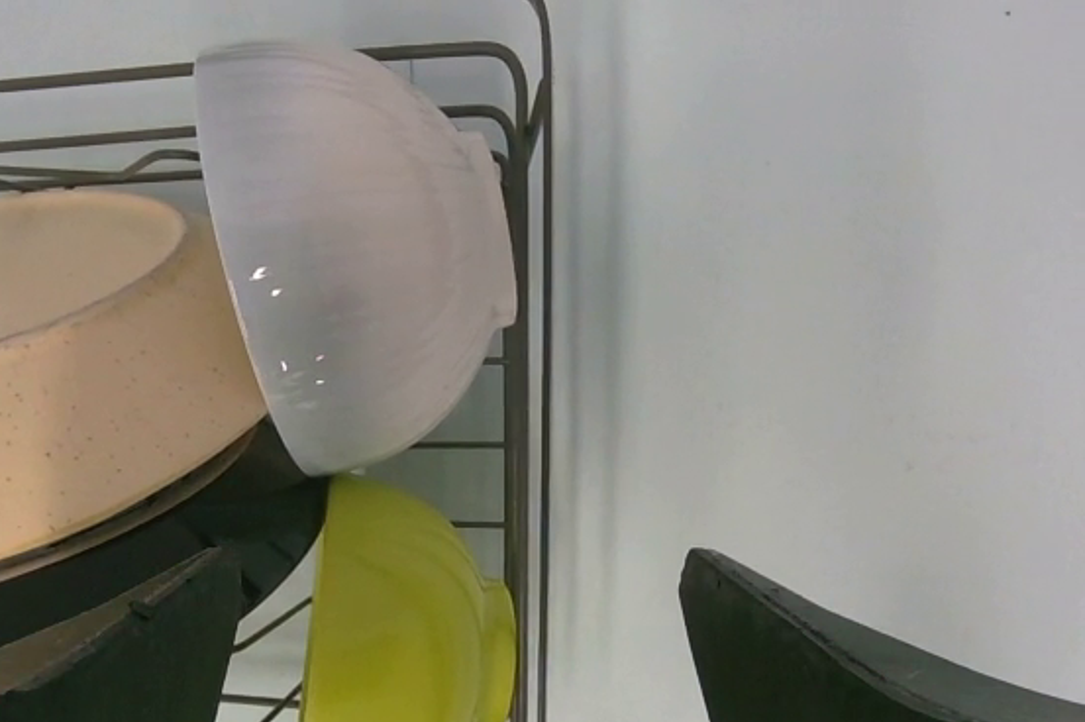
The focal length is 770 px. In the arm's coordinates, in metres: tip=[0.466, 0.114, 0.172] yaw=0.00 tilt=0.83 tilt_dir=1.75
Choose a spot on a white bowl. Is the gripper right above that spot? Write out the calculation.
White bowl: pixel (360, 212)
Spot straight below the gripper: (534, 476)
Gap right in the image ≈ -0.027 m
Gap up in the image ≈ 0.071 m
Image right, in the arm's axes = (cos(yaw), sin(yaw)) = (cos(0.00), sin(0.00)) = (1.000, 0.000)
Image up, in the arm's axes = (-sin(yaw), cos(yaw)) = (0.000, 1.000)
Move = gap right * image right + gap up * image up = -0.027 * (1.000, 0.000) + 0.071 * (0.000, 1.000) = (-0.027, 0.071) m
New position = tip + move = (0.466, 0.114) + (-0.027, 0.071) = (0.439, 0.185) m
Length of the move = sqrt((-0.027)^2 + 0.071^2) = 0.076 m
Lined up (within 0.02 m)? 0.076 >= 0.02, so no
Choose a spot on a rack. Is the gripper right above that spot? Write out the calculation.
Rack: pixel (524, 130)
Spot straight below the gripper: (534, 476)
Gap right in the image ≈ -0.004 m
Gap up in the image ≈ 0.128 m
Image right, in the arm's axes = (cos(yaw), sin(yaw)) = (cos(0.00), sin(0.00)) = (1.000, 0.000)
Image up, in the arm's axes = (-sin(yaw), cos(yaw)) = (0.000, 1.000)
Move = gap right * image right + gap up * image up = -0.004 * (1.000, 0.000) + 0.128 * (0.000, 1.000) = (-0.004, 0.128) m
New position = tip + move = (0.466, 0.114) + (-0.004, 0.128) = (0.462, 0.242) m
Length of the move = sqrt((-0.004)^2 + 0.128^2) = 0.128 m
Lined up (within 0.02 m)? 0.128 >= 0.02, so no
